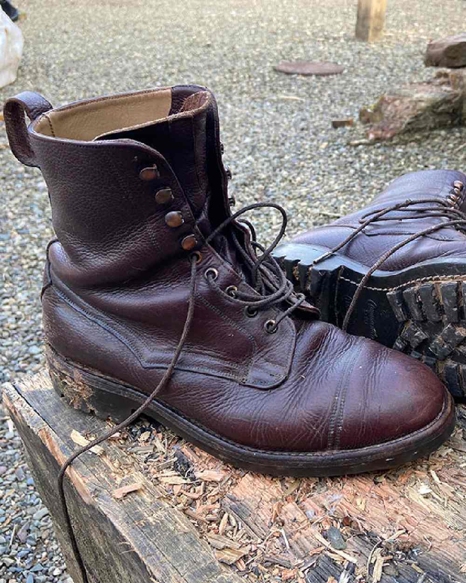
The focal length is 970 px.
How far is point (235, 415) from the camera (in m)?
1.327
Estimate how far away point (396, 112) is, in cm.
388.5
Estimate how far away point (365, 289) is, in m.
1.605
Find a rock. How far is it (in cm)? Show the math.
Pixel: (415, 109)
Opposite edges: (360, 120), (463, 97)
Size in the image = √((463 - 360)² + (120 - 97)²) = 106 px
Physical size ≈ 41.9 cm
Depth = focal length × physical size / size in the image = 970 × 41.9 / 106 = 383.4 cm
